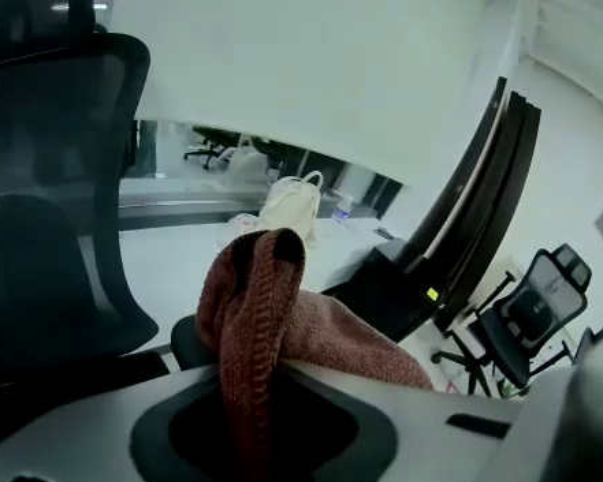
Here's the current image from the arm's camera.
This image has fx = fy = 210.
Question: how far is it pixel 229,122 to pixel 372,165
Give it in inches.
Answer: Approximately 28.5 inches.

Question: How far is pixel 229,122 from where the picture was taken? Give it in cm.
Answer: Estimated at 48.4 centimeters.

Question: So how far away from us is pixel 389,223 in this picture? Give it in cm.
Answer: It's roughly 177.3 centimeters from the lens.

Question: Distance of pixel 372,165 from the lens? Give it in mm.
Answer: Estimated at 984 millimeters.

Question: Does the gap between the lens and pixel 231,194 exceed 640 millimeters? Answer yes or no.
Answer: yes

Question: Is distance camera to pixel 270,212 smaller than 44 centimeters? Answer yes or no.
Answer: no

